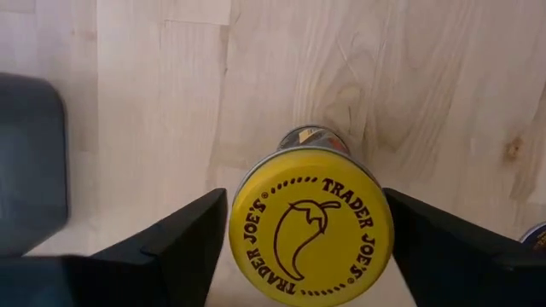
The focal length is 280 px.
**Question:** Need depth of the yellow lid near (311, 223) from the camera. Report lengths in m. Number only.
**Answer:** 0.074

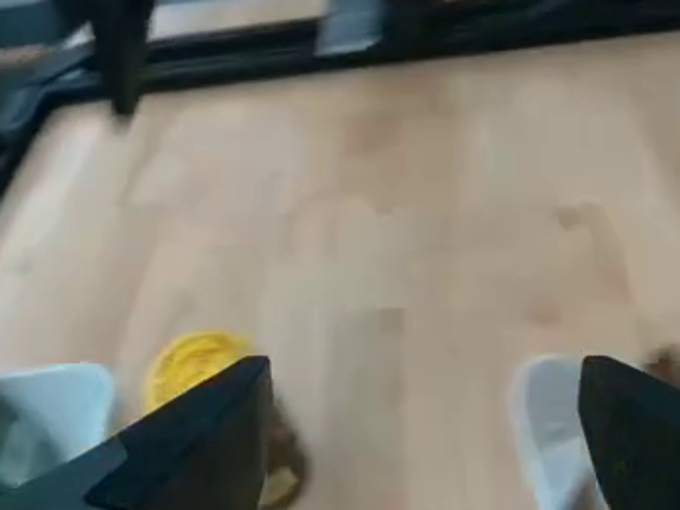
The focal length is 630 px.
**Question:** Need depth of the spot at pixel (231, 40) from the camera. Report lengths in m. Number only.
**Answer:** 0.643

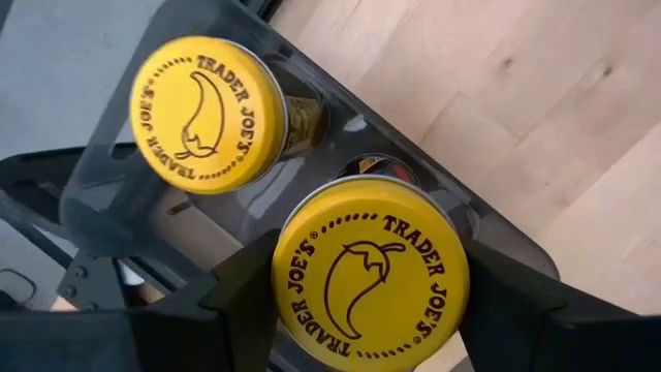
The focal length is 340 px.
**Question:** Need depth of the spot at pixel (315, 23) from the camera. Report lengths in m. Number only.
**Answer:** 0.195

